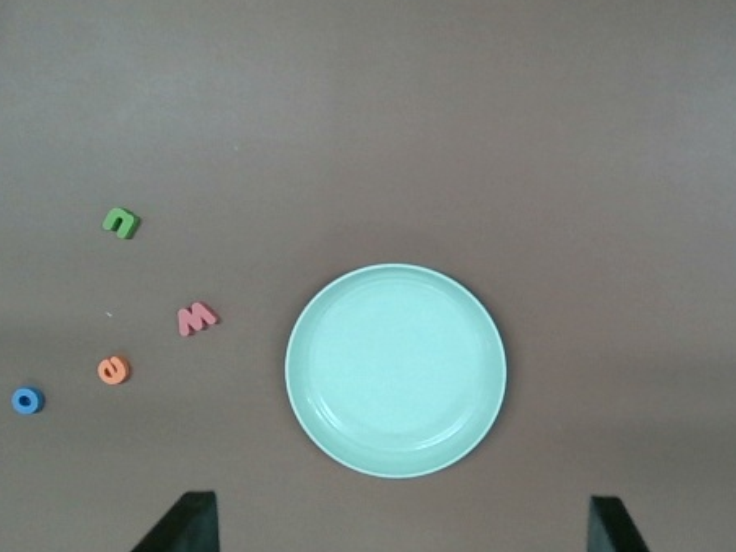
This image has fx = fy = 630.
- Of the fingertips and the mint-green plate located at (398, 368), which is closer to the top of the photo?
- The mint-green plate located at (398, 368).
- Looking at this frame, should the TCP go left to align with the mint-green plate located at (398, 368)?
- Yes.
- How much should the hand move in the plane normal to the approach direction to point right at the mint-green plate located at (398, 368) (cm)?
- Left 3.3 cm and down 7.0 cm.
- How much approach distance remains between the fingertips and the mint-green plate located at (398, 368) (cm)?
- Approx. 41.5 cm.
